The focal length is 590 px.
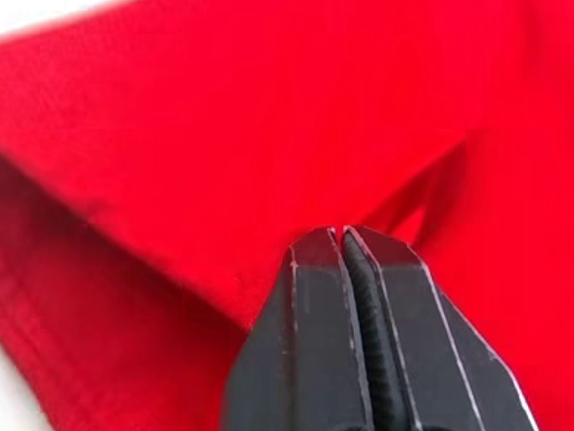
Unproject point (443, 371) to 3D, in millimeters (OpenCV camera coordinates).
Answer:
(16, 16, 62)

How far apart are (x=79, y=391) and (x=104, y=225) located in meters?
0.030

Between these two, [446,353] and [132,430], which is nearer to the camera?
[446,353]

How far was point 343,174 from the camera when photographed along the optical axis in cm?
11.2

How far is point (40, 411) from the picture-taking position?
107mm

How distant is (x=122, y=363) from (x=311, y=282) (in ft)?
0.157

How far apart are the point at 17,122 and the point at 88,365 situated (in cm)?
4.7

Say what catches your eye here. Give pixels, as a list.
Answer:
- t-shirt (514, 68)

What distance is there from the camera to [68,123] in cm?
10.9

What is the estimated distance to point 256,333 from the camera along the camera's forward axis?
0.069m

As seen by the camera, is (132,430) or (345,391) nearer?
(345,391)

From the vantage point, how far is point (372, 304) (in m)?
0.069

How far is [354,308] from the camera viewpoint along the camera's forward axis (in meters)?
0.069

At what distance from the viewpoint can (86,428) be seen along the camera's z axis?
0.332ft

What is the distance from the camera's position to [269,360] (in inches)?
2.53

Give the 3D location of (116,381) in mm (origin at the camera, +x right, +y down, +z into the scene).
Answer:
(-30, 29, 102)

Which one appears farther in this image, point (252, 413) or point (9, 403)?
point (9, 403)
